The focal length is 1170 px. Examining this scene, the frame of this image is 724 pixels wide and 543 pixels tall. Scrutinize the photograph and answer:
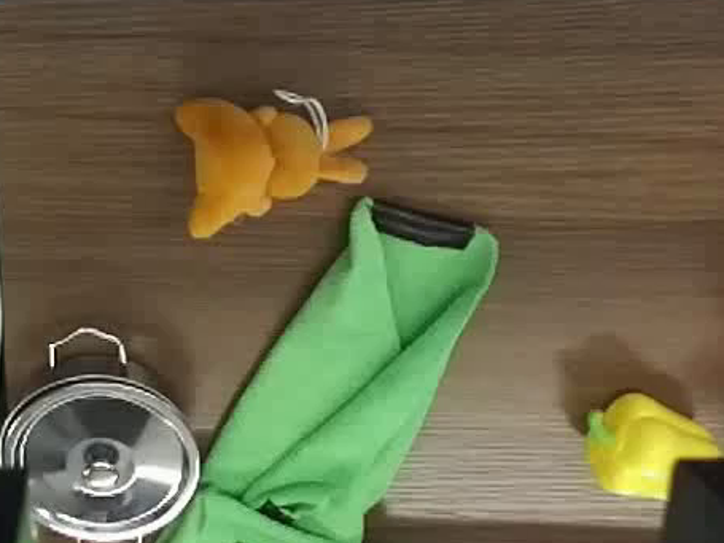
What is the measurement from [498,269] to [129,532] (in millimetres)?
238

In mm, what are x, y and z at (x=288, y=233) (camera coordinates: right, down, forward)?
(-36, -18, 564)

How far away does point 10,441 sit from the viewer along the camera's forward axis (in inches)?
23.20

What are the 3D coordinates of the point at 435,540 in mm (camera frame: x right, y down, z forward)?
(40, 152, 664)

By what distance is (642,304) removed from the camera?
0.602 m

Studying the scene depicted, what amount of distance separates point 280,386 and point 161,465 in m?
0.077

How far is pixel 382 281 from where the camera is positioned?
1.889 feet

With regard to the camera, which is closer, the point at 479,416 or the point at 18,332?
the point at 18,332

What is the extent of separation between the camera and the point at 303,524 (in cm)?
64.5

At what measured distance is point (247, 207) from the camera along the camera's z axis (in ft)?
1.760

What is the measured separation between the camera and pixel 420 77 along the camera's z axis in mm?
535

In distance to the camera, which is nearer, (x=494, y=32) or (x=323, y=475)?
(x=494, y=32)

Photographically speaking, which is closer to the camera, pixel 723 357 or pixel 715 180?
pixel 715 180

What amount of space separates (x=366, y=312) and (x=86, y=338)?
0.141m

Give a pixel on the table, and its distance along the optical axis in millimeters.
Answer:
[651,89], 549 millimeters

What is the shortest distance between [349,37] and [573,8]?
0.309 feet

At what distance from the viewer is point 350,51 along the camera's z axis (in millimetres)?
527

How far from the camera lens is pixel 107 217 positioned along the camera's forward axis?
0.549 meters
